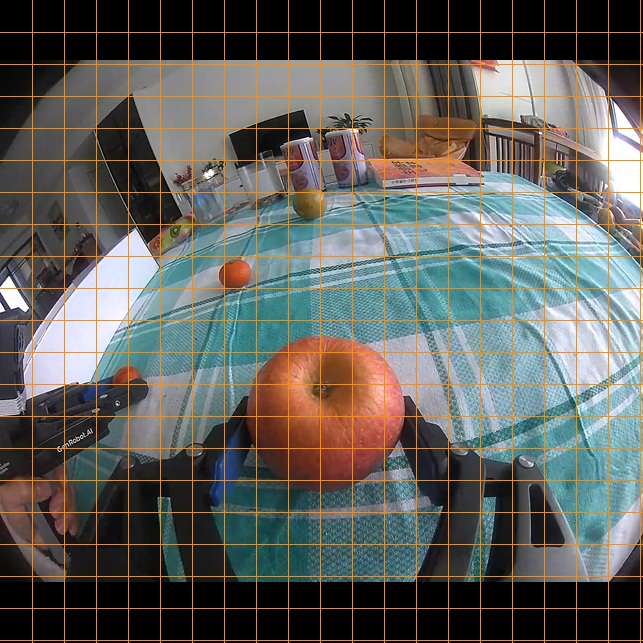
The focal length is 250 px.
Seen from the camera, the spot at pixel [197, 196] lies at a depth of 414 mm.
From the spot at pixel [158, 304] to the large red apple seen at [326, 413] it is 310 mm.
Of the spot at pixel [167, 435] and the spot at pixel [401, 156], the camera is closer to the spot at pixel [167, 435].
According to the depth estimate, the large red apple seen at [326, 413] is 84 mm from the camera.
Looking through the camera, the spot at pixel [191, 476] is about 58 mm away.
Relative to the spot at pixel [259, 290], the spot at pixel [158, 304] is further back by 56 mm.
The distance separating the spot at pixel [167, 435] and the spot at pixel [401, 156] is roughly 1936 mm.
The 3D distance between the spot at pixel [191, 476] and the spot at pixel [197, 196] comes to 544 mm.
